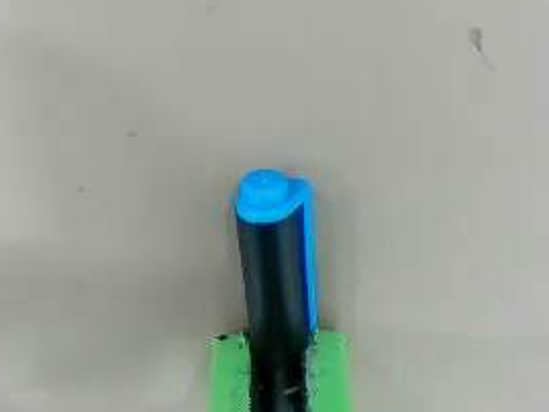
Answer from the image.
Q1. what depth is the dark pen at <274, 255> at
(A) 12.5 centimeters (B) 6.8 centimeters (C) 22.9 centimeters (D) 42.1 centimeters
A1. A

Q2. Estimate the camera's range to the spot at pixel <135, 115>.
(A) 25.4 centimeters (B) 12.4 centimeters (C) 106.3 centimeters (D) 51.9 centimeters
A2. B

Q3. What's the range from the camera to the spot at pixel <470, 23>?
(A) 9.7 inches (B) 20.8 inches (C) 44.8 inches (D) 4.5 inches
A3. D

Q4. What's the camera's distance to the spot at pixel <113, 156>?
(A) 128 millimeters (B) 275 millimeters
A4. A

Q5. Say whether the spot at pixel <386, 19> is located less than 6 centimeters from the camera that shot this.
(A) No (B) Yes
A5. A

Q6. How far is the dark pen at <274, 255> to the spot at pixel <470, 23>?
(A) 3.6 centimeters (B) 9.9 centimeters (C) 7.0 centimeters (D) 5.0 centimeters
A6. D

